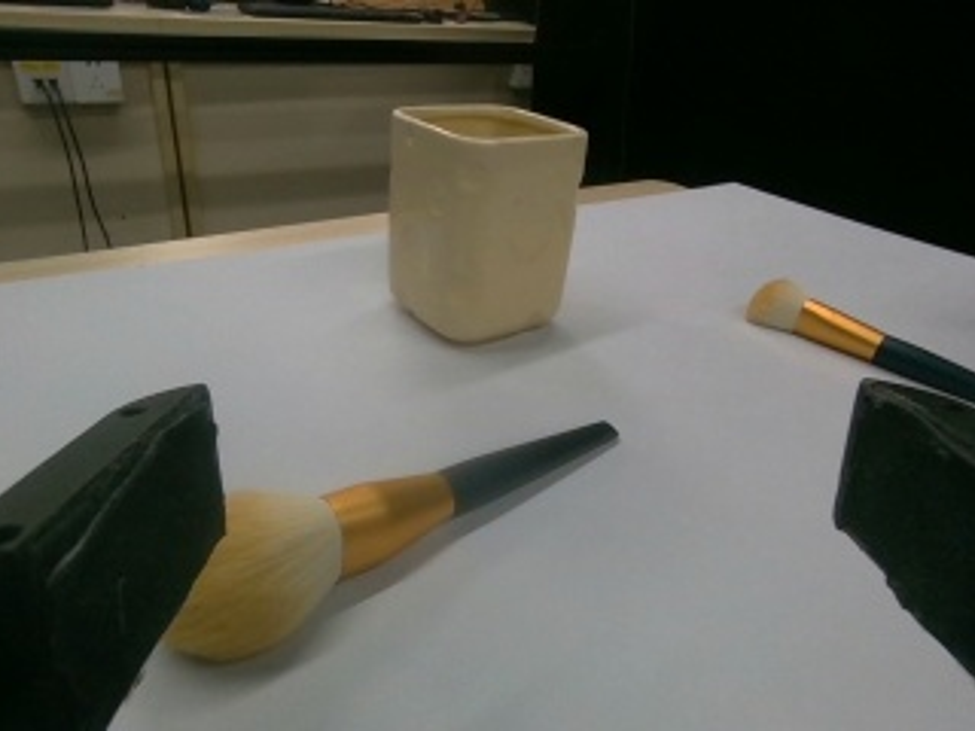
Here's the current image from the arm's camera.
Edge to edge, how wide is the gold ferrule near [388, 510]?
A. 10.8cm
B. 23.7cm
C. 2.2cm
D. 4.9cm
C.
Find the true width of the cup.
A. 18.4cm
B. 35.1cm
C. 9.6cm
C.
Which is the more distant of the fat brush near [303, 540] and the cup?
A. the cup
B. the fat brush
A.
